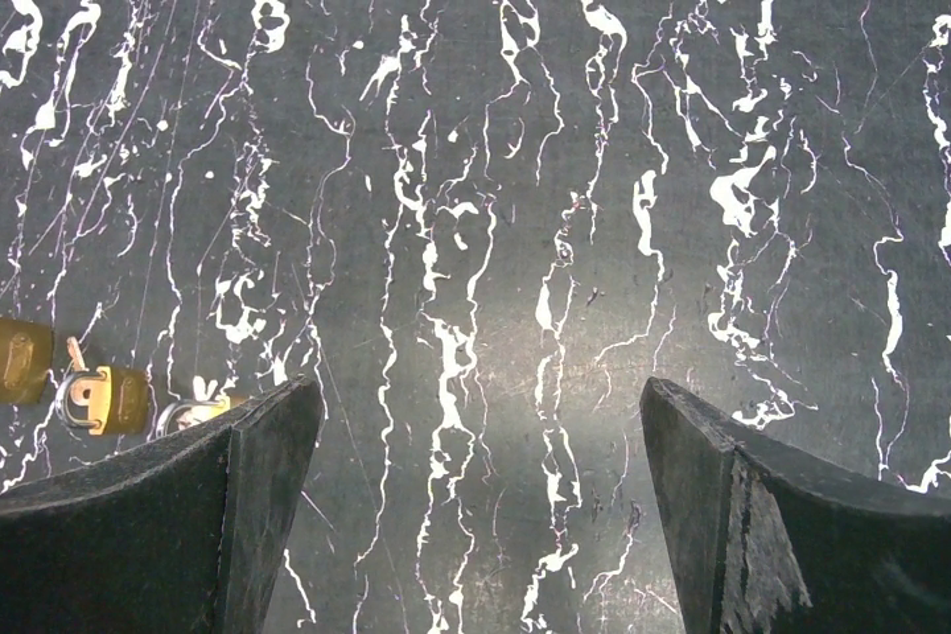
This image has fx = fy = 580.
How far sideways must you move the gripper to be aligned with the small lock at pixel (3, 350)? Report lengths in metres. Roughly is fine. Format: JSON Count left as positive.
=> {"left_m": 0.27}
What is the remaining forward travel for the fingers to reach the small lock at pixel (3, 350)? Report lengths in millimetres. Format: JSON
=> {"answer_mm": 110}
